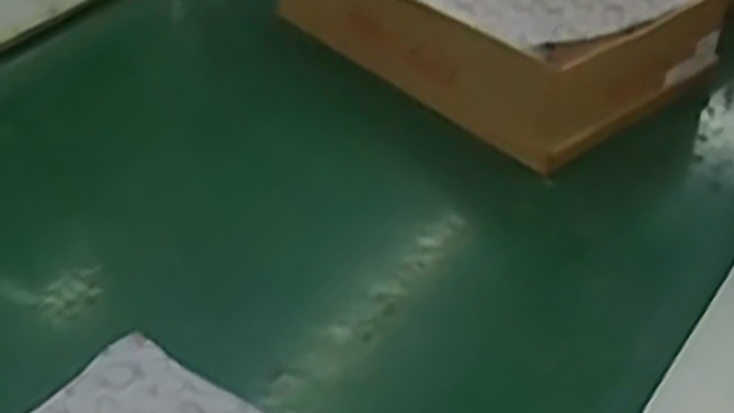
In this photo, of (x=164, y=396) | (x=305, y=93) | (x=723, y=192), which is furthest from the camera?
(x=305, y=93)

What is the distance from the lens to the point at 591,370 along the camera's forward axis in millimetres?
993

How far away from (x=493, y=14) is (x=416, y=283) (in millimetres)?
417

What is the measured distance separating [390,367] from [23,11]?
28.20 inches

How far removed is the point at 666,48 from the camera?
1302 millimetres

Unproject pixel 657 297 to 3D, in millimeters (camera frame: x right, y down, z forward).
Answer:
(259, 81, 1005)

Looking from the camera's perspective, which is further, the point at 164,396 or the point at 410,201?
the point at 410,201

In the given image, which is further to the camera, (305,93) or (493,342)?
(305,93)

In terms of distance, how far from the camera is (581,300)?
3.311 feet

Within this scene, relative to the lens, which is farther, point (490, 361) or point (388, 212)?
point (388, 212)

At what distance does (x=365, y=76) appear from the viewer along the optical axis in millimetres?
1331

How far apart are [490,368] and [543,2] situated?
0.509 metres

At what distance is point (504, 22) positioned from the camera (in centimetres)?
130.7

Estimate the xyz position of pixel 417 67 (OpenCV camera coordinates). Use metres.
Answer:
(0.057, -0.156, 1.272)

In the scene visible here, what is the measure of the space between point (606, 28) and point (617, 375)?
1.383 feet

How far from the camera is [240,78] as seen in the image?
1389mm

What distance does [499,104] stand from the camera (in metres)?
1.214

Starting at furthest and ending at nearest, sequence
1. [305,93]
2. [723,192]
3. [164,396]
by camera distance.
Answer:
[305,93]
[723,192]
[164,396]

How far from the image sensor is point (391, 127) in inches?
51.99

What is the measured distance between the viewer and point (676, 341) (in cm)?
100.6

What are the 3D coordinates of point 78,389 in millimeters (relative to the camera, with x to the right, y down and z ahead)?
(-236, 149, 955)

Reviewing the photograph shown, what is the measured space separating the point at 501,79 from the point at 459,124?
0.085 meters

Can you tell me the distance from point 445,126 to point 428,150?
0.040 meters
